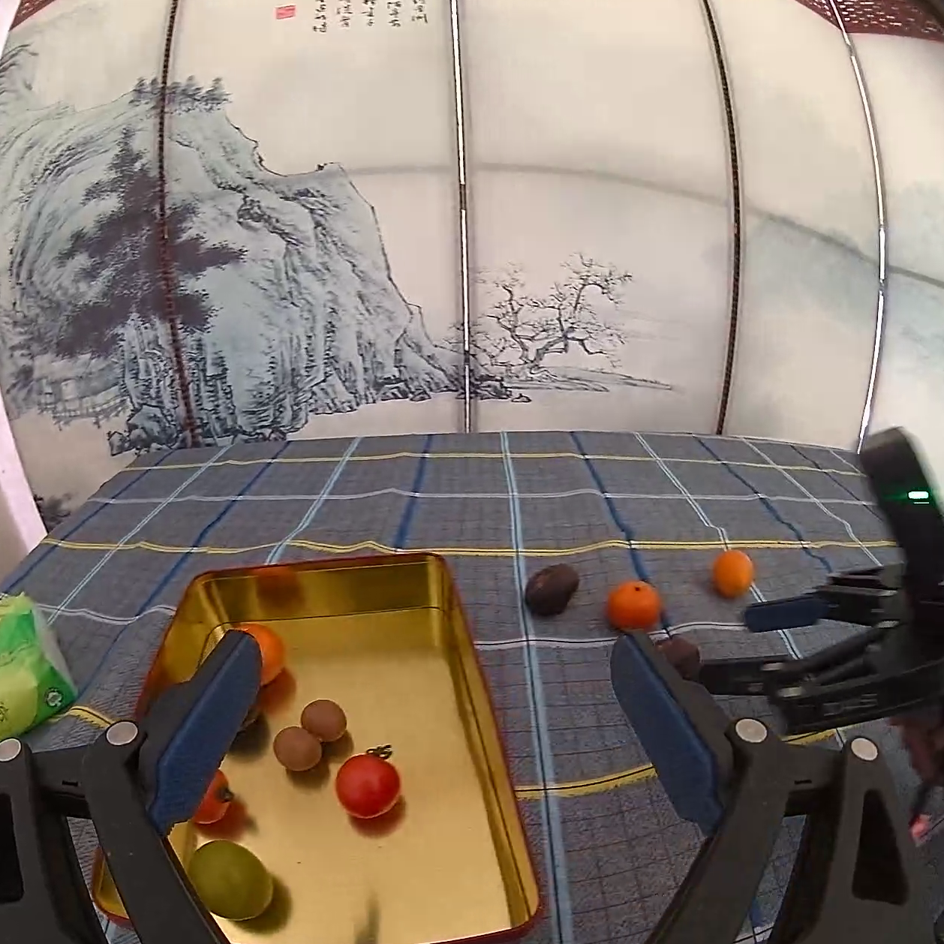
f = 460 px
Which lateral direction should the orange near <633, 604> be displaced in so that it is horizontally centred in the frame, the camera remaining stationary?
A. left B. right
A. left
Direction in the image for moving the red tomato near <366, 780> to the orange near <633, 604>? Choose up or down.
A. up B. down
A. up
Look at the red tomato near <366, 780>: is the orange near <633, 604> to its left or its right in the photo?
A. left B. right
B. right
